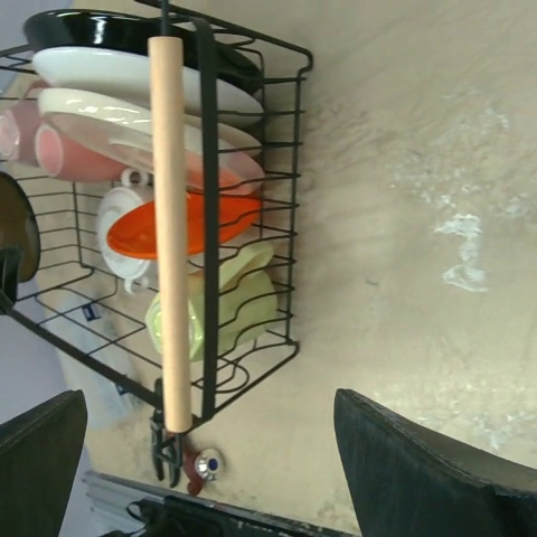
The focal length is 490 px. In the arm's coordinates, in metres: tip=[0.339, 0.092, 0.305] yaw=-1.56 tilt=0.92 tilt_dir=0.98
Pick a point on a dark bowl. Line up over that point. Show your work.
Dark bowl: pixel (120, 33)
Going straight down, the gripper lands at: (509, 251)
Gap right in the picture ≈ -0.203 m
Gap up in the picture ≈ 0.144 m
Picture right, in the arm's axes = (cos(yaw), sin(yaw)) = (cos(-1.56), sin(-1.56)) = (0.011, -1.000)
Picture up, in the arm's axes = (-sin(yaw), cos(yaw)) = (1.000, 0.011)
Move = gap right × picture right + gap up × picture up = -0.203 × (0.011, -1.000) + 0.144 × (1.000, 0.011) = (0.142, 0.205) m
New position = tip + move = (0.339, 0.092) + (0.142, 0.205) = (0.481, 0.297) m
Length of the move = √(0.142² + 0.205²) = 0.249 m
Already lined up (within 0.02 m)? 0.249 ≥ 0.02, so no
